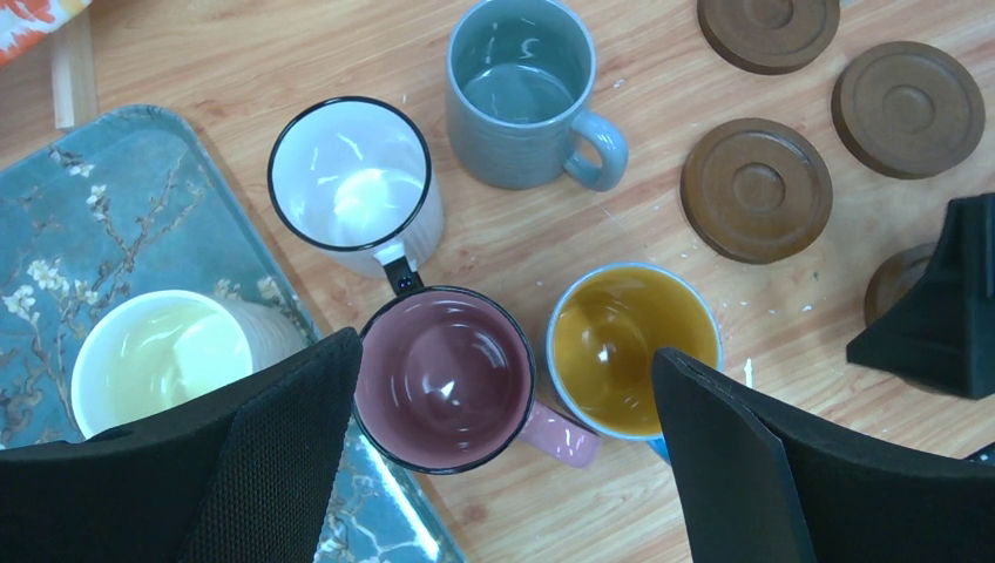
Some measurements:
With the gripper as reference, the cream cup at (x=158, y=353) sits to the left.
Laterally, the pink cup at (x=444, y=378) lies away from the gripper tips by 0.043 m left.
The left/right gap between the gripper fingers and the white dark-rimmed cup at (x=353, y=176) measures 0.102 m left.
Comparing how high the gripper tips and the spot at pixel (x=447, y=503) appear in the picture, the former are higher.
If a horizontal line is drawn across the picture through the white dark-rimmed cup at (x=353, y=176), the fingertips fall below it.
